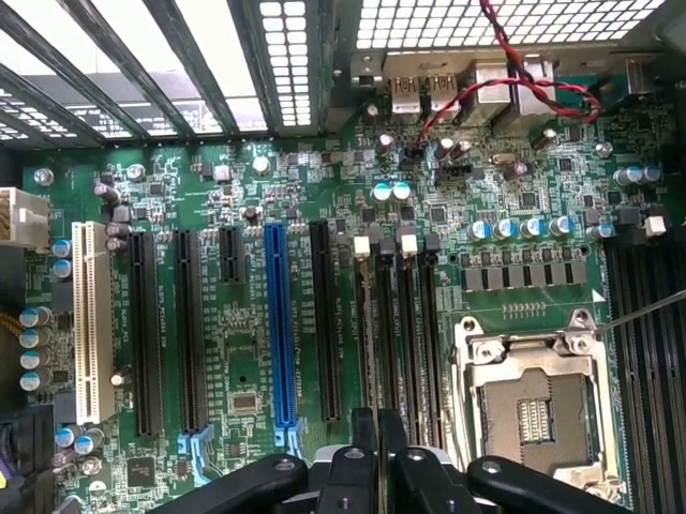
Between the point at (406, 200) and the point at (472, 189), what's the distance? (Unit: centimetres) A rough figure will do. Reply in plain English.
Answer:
The estimated distance from the point at (472, 189) to the point at (406, 200) is 3cm.
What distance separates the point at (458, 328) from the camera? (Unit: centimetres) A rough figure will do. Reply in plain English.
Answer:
Measured from the camera, the point at (458, 328) is 20cm away.
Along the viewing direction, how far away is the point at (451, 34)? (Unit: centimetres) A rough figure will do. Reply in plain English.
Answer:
In this image, the depth of the point at (451, 34) is roughly 16cm.
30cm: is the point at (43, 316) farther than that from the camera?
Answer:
No.
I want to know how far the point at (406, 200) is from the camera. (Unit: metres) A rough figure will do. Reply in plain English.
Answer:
In this image, the depth of the point at (406, 200) is roughly 0.20m.
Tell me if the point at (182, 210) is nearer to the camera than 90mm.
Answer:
No.
